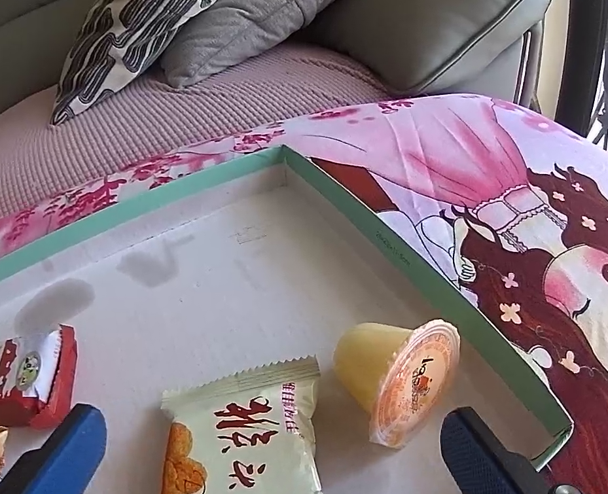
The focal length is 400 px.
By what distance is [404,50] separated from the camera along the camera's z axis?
16.51 inches

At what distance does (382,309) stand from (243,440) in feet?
0.304

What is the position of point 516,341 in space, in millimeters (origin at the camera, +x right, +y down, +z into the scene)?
(100, 41, 167)

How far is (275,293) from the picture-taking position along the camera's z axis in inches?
7.93

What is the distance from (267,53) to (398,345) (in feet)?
1.573

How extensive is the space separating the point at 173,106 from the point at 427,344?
15.10 inches

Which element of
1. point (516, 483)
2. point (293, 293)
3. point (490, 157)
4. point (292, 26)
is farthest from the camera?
point (292, 26)

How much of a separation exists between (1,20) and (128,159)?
800mm

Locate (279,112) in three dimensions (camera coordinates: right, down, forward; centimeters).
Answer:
(-2.4, -13.8, 39.8)

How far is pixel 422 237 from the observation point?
0.748ft

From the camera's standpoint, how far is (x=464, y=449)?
0.088 m

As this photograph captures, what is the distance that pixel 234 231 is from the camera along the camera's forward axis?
24.2 cm

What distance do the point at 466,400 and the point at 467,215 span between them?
13.0 centimetres

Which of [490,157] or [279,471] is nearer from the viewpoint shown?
[279,471]

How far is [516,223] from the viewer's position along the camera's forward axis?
0.753 ft

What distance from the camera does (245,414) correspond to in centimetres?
13.1

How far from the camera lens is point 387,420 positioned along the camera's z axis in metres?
0.123

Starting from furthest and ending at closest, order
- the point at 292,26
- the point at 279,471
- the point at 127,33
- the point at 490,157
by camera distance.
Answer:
the point at 292,26, the point at 127,33, the point at 490,157, the point at 279,471

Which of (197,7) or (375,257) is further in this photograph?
(197,7)

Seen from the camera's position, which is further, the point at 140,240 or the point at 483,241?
the point at 140,240

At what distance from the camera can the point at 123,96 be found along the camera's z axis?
1.455 feet

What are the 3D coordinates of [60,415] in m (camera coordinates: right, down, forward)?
(-0.106, 0.072, 0.142)
